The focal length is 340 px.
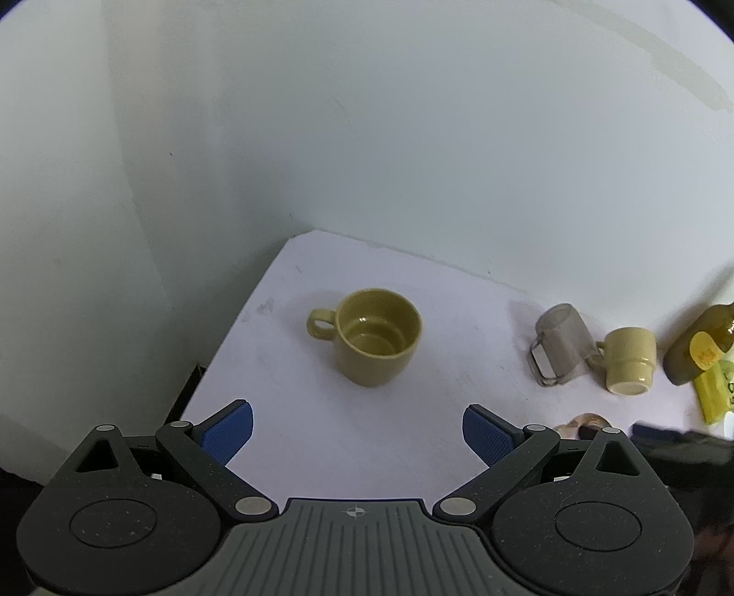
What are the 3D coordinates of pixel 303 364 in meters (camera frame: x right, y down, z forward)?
(-0.070, 0.058, 0.393)

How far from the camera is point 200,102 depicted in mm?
412

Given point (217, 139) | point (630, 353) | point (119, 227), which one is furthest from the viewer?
point (119, 227)

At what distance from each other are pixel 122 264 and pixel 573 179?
0.872 meters

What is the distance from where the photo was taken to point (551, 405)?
38.8cm

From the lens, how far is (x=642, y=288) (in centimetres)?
41.5

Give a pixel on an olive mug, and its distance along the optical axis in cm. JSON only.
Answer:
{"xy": [375, 337], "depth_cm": 40.3}

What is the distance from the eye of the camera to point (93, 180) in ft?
1.547

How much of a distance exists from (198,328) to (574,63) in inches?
40.66

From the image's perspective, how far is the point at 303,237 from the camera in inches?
20.89

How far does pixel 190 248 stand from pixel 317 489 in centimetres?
58.7

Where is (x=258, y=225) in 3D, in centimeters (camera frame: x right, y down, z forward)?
(-18.4, -15.7, 57.2)

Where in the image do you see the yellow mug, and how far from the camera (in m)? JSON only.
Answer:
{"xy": [629, 359], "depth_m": 0.364}

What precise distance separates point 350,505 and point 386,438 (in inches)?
12.01

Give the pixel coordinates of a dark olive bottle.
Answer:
(702,343)

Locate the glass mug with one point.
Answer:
[562,343]

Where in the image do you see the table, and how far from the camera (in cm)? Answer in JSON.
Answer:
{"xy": [413, 426], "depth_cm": 35.8}

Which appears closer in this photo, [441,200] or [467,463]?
[467,463]

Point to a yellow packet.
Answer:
(715, 394)

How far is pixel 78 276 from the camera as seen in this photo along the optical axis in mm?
517

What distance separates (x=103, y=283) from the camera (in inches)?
23.52

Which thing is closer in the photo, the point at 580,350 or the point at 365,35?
the point at 365,35

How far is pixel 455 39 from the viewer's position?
0.278 meters
